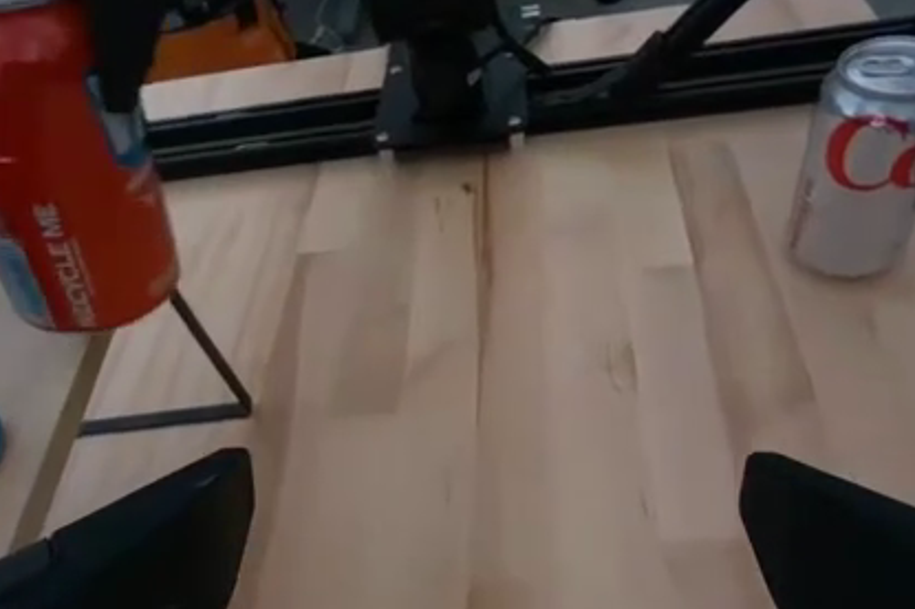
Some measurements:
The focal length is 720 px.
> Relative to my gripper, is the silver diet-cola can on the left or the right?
right
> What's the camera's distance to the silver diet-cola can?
362 mm
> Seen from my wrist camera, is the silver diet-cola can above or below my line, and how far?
31 mm up
